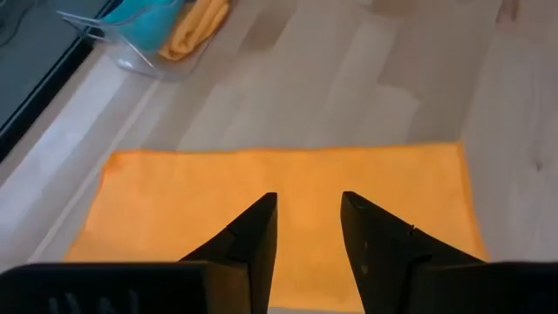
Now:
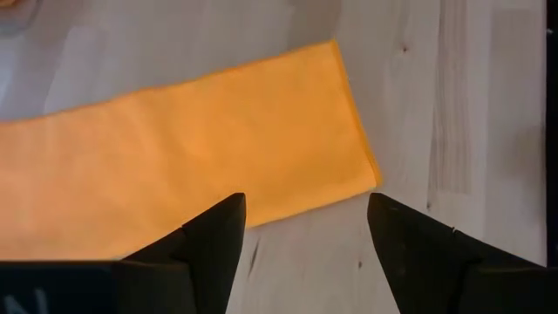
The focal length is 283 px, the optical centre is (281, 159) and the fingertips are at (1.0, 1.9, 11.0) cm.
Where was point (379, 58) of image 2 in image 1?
[507, 170]
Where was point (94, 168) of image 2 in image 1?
[207, 208]
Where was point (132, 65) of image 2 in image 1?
[258, 126]
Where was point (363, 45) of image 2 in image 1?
[490, 154]
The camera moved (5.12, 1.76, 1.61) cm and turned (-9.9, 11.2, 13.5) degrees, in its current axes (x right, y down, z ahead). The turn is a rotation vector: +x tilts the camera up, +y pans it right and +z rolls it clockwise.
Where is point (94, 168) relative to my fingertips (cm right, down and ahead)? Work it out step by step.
Same point in image 1: (207, 208)
Lens distortion: small
With the camera's turn undone = (207, 208) rotated by (9.9, -11.2, -13.5) degrees = (155, 184)
Parallax in x = 155 − 94 = 61 px
Pixels from centre = 155 − 281 = -126 px
Depth = (focal length × move right − pixels from centre × move ahead) ÷ parallax = (283 × 5.12 − (-126) × 1.61) ÷ 61 = (1448.96 − (-202.86)) ÷ 61 = 1651.82 ÷ 61 = 27.1 cm
Right of the camera ≈ -18.1 cm
Down from the camera ≈ 0.9 cm
From the fingertips = (right, down, depth) − fingertips = (-18.1, 0.9, 27.1) − (1.0, 1.9, 11.0) = (-19.1, -1.0, 16.1) cm
Between the fingers? no
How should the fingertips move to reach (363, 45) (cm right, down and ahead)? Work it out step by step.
Same point in image 1: (490, 154)
Lens distortion: small
With the camera's turn undone = (490, 154) rotated by (9.9, -11.2, -13.5) degrees = (408, 69)
Parallax in x = 408 − 363 = 45 px
Pixels from centre = 408 − 281 = 127 px
Depth = (focal length × move right − pixels from centre × move ahead) ÷ parallax = (283 × 5.12 − 127 × 1.61) ÷ 45 = (1448.96 − 204.47) ÷ 45 = 1244.49 ÷ 45 = 27.7 cm
Right of the camera = (x − centre x) × depth ÷ focal length = (363 − 281) × 27.7 ÷ 283 = 8.0 cm
Down from the camera = (y − centre y) × depth ÷ focal length = (45 − 159) × 27.7 ÷ 283 = -11.2 cm
From the fingertips = (right, down, depth) − fingertips = (8.0, -11.2, 27.7) − (1.0, 1.9, 11.0) = (7.0, -13.1, 16.7) cm
Between the fingers? no
